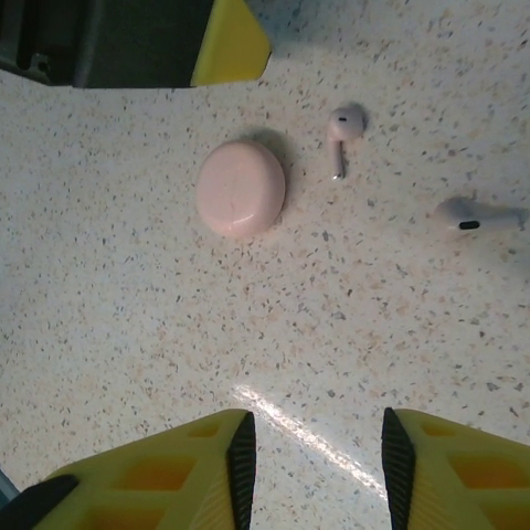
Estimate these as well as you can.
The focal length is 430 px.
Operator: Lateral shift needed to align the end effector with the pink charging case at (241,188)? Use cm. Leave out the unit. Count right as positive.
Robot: -3.6
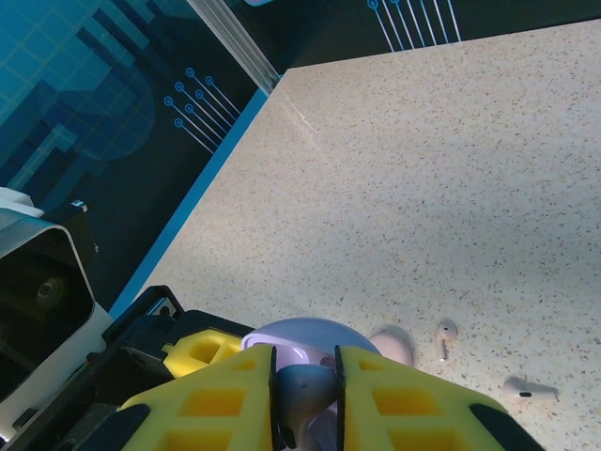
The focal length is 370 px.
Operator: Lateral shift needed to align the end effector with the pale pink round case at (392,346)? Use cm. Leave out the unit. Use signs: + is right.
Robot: 7.9
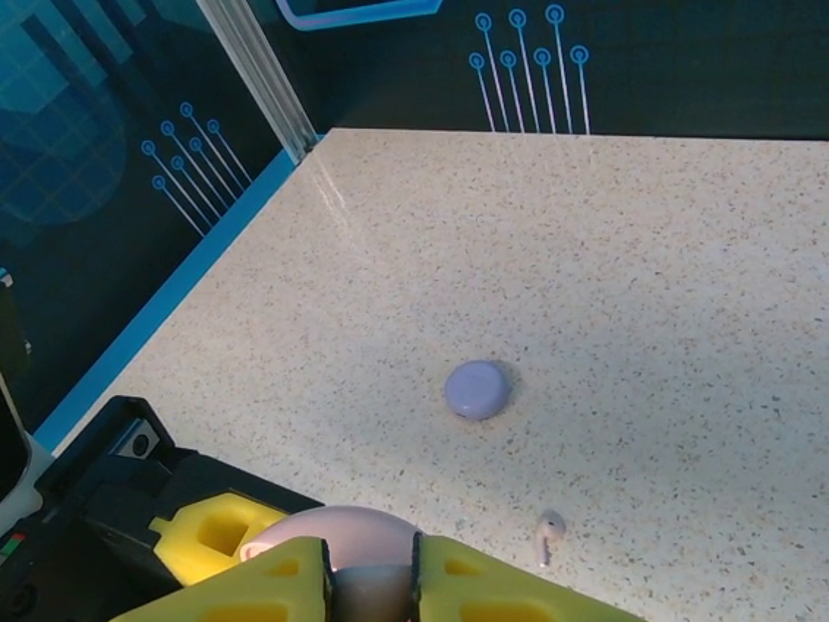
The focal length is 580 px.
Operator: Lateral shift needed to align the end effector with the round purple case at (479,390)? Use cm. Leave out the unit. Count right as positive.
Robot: 8.5
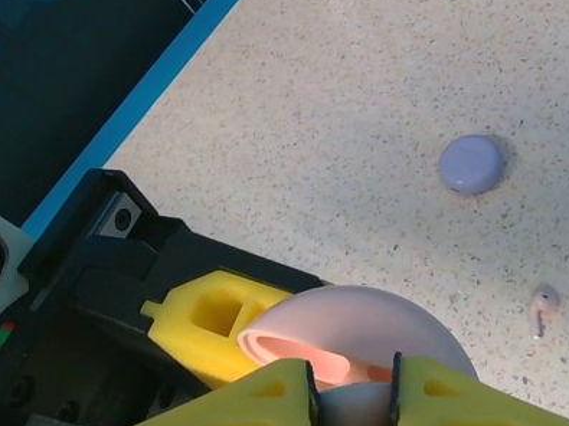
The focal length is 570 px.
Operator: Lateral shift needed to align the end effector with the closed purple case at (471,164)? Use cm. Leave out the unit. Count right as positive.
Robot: 9.2
